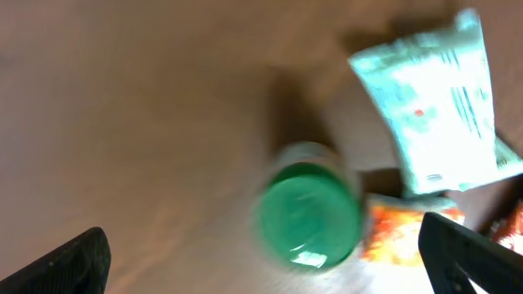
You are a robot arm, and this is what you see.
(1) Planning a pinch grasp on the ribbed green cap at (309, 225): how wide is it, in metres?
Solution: 0.065m or so.
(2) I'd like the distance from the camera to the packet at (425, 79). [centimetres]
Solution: Depth: 20.1cm.
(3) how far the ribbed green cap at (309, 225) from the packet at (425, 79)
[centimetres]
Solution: It's about 12.3cm.
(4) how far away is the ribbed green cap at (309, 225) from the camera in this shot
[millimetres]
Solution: Approximately 189mm.
